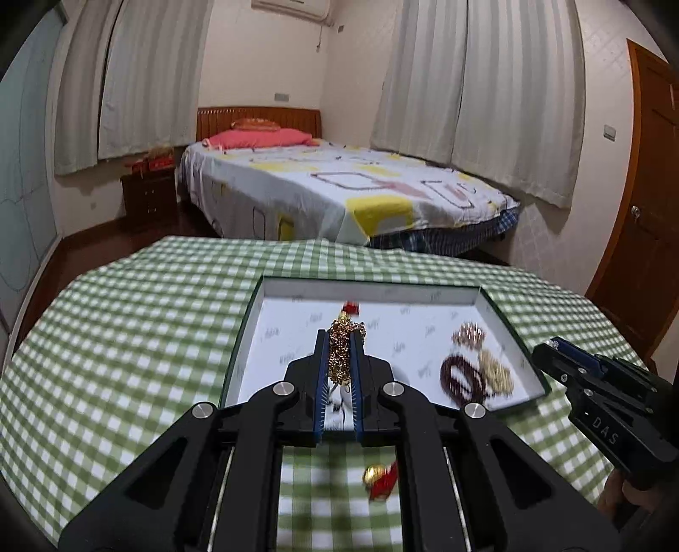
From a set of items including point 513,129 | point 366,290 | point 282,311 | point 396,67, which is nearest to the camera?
point 282,311

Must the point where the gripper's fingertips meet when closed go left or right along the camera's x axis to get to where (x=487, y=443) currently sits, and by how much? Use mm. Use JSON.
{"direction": "right", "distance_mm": 39}

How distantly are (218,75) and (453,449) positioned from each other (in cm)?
278.1

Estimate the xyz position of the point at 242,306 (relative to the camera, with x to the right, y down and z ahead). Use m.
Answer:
(-0.133, 0.043, 0.337)

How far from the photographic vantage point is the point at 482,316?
36.0 centimetres

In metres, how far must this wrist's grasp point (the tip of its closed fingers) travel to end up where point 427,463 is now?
0.087

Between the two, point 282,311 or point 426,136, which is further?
point 426,136

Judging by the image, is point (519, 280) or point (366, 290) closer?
point (366, 290)

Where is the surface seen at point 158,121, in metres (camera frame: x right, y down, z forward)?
(-1.522, -1.278, 1.516)

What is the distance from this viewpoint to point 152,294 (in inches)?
12.90

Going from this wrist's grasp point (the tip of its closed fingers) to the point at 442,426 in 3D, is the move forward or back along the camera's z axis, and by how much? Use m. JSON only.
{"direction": "back", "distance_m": 0.066}

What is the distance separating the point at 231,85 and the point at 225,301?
2.534 meters

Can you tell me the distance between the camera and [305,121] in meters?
2.514

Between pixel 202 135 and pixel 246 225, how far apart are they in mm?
1645

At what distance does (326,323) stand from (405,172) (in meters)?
1.091

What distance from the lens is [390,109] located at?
1843 millimetres

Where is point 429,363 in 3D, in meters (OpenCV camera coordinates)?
(0.103, 0.104, 0.280)

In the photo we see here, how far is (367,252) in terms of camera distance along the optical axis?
55.1cm

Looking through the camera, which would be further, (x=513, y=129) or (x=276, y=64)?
(x=276, y=64)

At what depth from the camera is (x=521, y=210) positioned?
1.408 meters

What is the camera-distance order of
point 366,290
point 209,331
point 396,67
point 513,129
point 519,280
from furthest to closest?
point 396,67 → point 513,129 → point 519,280 → point 366,290 → point 209,331

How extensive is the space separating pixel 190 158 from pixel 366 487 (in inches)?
85.12

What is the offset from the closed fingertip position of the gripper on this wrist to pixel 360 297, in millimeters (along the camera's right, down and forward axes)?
(29, -3, 236)

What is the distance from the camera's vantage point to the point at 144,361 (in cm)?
22.7

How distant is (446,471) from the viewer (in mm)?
43

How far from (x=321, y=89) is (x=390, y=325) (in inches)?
120.86

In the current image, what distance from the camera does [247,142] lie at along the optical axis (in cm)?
175.3
